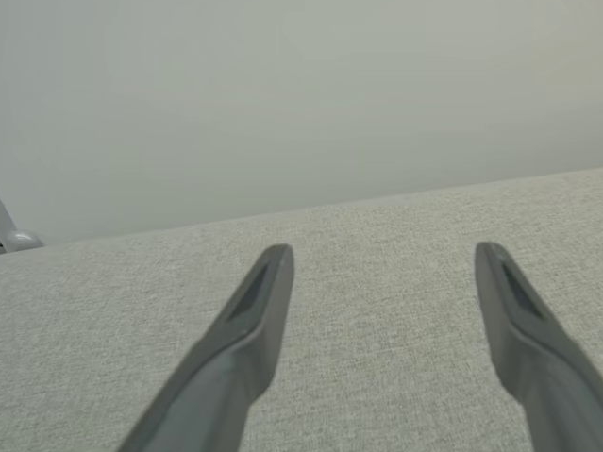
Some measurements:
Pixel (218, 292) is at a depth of 27.1 centimeters.
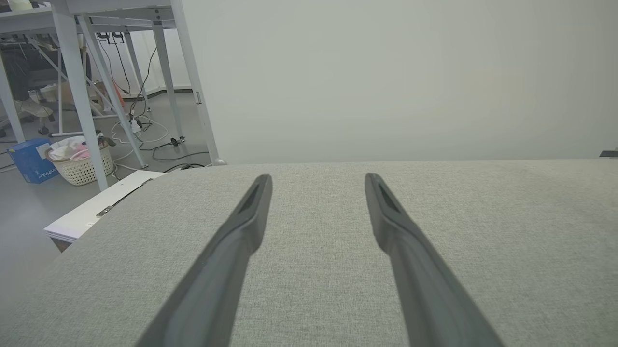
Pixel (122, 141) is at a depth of 163.5 centimeters.
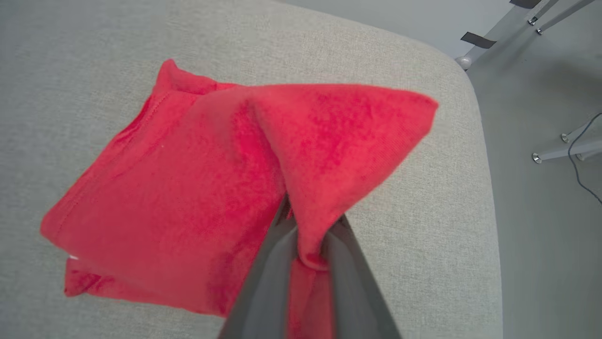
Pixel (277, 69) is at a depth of 25.3 centimeters.
